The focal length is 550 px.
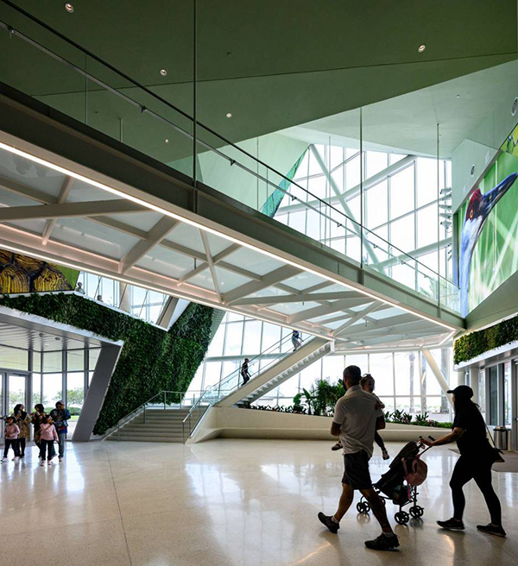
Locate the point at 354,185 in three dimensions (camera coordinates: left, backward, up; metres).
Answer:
(-5.63, -32.47, 5.73)

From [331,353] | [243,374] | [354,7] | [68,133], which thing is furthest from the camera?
[331,353]

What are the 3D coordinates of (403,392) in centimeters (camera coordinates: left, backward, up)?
(-799, -3042, -604)

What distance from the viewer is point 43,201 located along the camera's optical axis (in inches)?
371

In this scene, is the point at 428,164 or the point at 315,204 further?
the point at 428,164

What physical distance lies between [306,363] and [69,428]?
11.1 metres

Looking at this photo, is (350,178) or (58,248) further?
(350,178)

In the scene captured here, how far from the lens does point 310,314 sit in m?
18.3

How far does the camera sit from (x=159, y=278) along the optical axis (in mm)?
13695

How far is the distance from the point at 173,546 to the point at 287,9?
728 centimetres

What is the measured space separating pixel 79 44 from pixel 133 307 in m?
15.3

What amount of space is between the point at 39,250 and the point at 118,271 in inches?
85.4

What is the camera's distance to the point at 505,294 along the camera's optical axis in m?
16.1

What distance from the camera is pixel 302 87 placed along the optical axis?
10477 mm

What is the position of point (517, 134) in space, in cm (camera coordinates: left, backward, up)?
(-704, -1498, 405)

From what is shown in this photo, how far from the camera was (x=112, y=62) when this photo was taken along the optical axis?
30.3 ft

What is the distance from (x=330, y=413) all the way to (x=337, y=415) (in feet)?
58.4

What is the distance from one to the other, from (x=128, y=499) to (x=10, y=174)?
18.1 feet

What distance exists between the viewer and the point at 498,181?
58.3 ft

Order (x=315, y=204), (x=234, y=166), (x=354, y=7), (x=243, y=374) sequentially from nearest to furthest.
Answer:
1. (x=354, y=7)
2. (x=234, y=166)
3. (x=315, y=204)
4. (x=243, y=374)

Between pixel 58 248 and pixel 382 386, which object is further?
pixel 382 386

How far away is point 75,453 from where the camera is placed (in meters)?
16.6

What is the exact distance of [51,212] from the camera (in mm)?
8805
